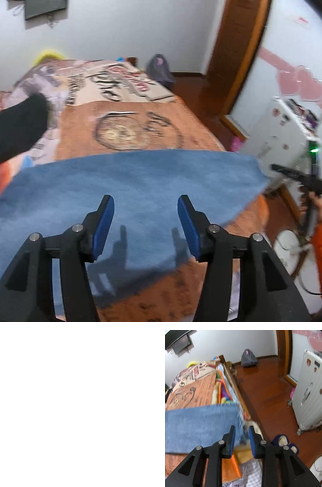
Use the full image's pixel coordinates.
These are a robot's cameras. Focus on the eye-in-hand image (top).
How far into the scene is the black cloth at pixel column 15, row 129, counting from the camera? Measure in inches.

10.6

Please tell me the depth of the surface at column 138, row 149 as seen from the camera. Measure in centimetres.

32.5

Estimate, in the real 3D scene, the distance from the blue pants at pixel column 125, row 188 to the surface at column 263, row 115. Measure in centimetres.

93.3

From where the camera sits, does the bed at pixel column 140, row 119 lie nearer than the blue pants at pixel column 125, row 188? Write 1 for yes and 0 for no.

0

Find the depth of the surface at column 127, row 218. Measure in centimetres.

18.4

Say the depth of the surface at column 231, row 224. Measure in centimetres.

24.3

